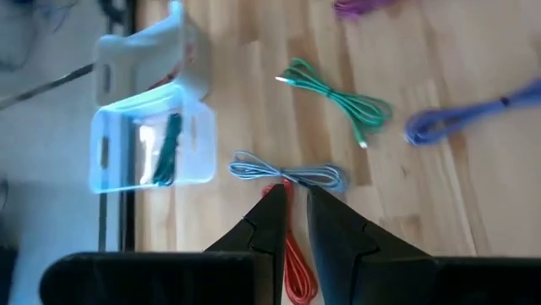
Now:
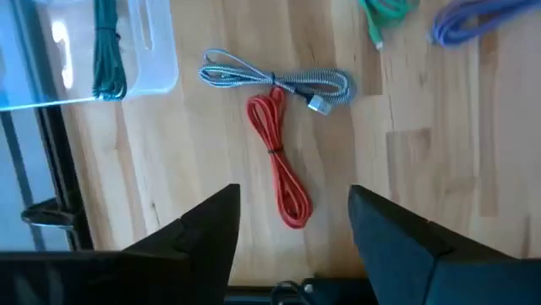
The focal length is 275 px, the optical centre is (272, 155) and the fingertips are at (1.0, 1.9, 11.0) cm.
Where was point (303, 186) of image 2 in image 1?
[308, 266]
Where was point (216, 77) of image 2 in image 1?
[241, 171]
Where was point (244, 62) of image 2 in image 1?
[261, 160]
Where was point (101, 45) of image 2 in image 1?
[163, 149]
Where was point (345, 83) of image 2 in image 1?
[337, 175]
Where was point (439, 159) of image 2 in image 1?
[431, 243]
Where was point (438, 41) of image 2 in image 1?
[411, 141]
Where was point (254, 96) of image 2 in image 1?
[268, 185]
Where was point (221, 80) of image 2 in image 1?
[245, 173]
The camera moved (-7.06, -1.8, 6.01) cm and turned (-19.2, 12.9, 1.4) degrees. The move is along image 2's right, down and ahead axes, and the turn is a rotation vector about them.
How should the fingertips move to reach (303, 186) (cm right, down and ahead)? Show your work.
Same point in image 1: (308, 266)
Lens distortion: small
Corrected for the turn = (308, 266) rotated by (19.2, -12.9, -1.4) degrees = (246, 168)
Shift in x = 246 - 303 = -57 px
Pixels from centre = 246 - 272 = -26 px
Depth = (focal length * move right - pixels from centre * move ahead) / shift = (275 * (-7.06) - (-26) * 6.01) / (-57) = (-1941.5 - (-156.26)) / (-57) = -1785.24 / (-57) = 31.3 cm
Right of the camera = (x - centre x) * depth / focal length = (303 - 272) * 31.3 / 275 = 3.5 cm
Down from the camera = (y - centre y) * depth / focal length = (186 - 155) * 31.3 / 275 = 3.5 cm
Offset = (right, down, depth) - fingertips = (3.5, 3.5, 31.3) - (1.0, 1.9, 11.0) = (2.5, 1.6, 20.3) cm
Would closing now pinch that exact spot? no
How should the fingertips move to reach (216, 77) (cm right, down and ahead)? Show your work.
Same point in image 1: (241, 171)
Lens distortion: small
Corrected for the turn = (241, 171) rotated by (19.2, -12.9, -1.4) degrees = (172, 76)
Shift in x = 172 - 216 = -44 px
Pixels from centre = 172 - 272 = -100 px
Depth = (focal length * move right - pixels from centre * move ahead) / shift = (275 * (-7.06) - (-100) * 6.01) / (-44) = (-1941.5 - (-601)) / (-44) = -1340.5 / (-44) = 30.5 cm
Right of the camera = (x - centre x) * depth / focal length = (216 - 272) * 30.5 / 275 = -6.2 cm
Down from the camera = (y - centre y) * depth / focal length = (77 - 155) * 30.5 / 275 = -8.7 cm
Offset = (right, down, depth) - fingertips = (-6.2, -8.7, 30.5) - (1.0, 1.9, 11.0) = (-7.2, -10.6, 19.5) cm
Would closing now pinch that exact spot? no
